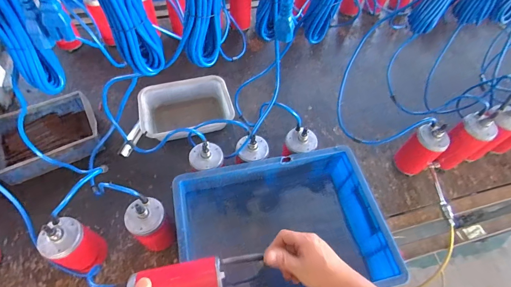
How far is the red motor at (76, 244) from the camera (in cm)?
58.2
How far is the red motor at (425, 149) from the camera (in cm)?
75.3
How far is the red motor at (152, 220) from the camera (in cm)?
60.8
